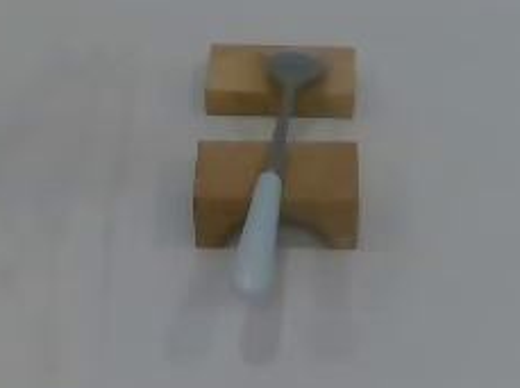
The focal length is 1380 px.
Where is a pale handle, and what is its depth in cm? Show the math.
Pixel: (257, 239)
Edges: (252, 296), (263, 174)
Size in pixels = √((263 − 252)² + (296 − 174)²) = 122 px
Real size ≈ 4.4 cm
Distance from the camera = focal length × real size ÷ size in pixels = 1380 × 4.4 ÷ 122 = 49.8 cm
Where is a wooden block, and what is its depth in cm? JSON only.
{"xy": [323, 191], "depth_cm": 49.8}
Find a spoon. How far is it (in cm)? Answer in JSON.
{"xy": [294, 69], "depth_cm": 56.8}
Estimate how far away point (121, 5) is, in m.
0.63
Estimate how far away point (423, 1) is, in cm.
62.4
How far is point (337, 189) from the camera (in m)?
0.50
